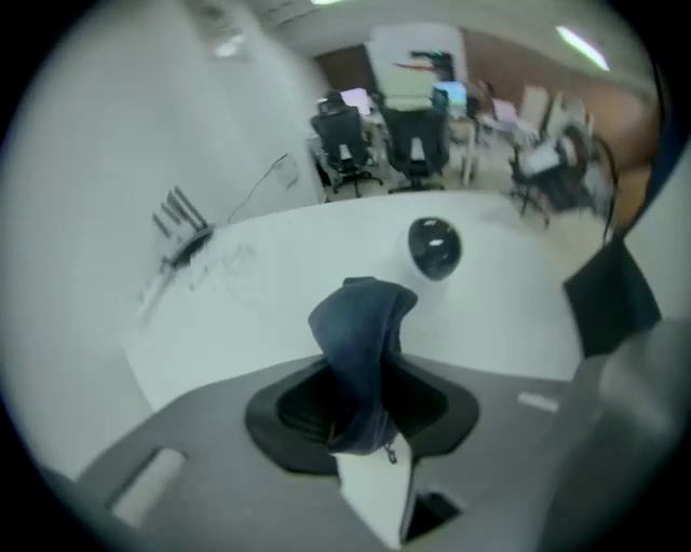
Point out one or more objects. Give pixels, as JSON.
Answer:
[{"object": "dark blue cloth", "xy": [362, 322]}]

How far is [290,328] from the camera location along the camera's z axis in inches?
8.73

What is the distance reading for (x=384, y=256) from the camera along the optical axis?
0.885 ft

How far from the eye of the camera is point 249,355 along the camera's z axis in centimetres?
20.2

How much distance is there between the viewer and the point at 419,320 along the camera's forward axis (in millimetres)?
194

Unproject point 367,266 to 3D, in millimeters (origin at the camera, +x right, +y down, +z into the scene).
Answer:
(25, -12, 264)

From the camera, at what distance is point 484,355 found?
149 millimetres

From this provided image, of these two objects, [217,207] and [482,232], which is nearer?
[482,232]

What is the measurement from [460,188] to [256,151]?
2021mm

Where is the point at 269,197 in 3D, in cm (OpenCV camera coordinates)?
(-53.3, -49.2, 92.5)

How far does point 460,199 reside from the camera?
12.42 inches

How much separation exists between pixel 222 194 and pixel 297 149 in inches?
34.52

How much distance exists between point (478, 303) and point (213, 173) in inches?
46.48

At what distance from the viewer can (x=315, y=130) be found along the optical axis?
1.304 m

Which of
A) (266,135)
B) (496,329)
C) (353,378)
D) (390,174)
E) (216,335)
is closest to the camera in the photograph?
(353,378)

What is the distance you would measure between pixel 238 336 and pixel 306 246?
21.2 centimetres

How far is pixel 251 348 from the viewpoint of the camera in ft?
0.685

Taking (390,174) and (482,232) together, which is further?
(390,174)
